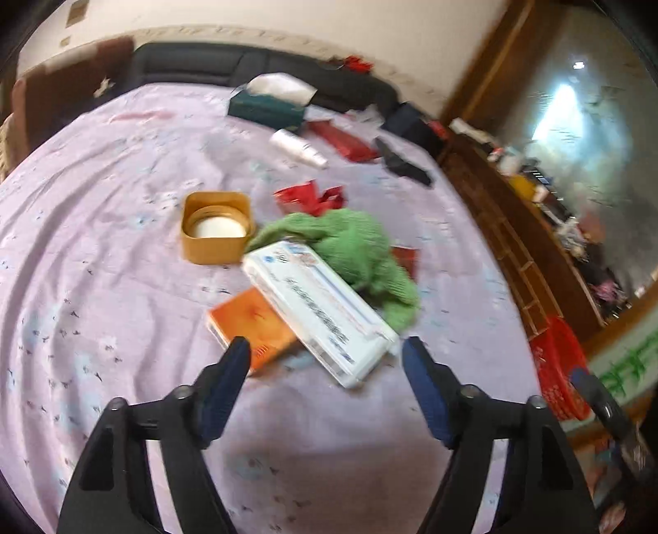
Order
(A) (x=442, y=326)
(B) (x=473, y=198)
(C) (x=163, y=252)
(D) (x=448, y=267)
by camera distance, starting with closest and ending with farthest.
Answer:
(C) (x=163, y=252), (A) (x=442, y=326), (D) (x=448, y=267), (B) (x=473, y=198)

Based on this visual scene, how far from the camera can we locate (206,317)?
169mm

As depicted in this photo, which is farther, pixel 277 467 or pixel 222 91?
pixel 222 91

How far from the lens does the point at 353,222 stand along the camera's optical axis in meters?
0.197

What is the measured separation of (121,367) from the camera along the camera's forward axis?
11.7cm

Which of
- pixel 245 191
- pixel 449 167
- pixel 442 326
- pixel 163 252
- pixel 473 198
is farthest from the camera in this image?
pixel 449 167

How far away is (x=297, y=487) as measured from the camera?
0.114m

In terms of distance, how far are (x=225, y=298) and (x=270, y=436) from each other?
0.108 metres

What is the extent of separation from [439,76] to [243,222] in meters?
1.876

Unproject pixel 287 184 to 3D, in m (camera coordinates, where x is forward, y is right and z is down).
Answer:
(0.312, -0.053, -0.107)

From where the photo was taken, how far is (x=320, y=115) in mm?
541

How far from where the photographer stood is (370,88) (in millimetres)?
1233

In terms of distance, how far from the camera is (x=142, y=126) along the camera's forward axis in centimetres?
29.9

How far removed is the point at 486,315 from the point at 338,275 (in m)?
0.235

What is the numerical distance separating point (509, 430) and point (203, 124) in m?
0.503

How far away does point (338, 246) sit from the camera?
0.192 meters

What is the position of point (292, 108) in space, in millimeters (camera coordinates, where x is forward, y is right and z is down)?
(387, -64, -284)

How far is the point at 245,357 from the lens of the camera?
3.95 inches

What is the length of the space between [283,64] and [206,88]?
0.914 meters

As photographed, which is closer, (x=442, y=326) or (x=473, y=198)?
(x=442, y=326)

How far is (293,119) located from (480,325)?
17.29 inches

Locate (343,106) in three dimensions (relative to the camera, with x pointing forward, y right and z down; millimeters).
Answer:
(1262, 86, -940)

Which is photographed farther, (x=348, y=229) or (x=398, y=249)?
(x=398, y=249)
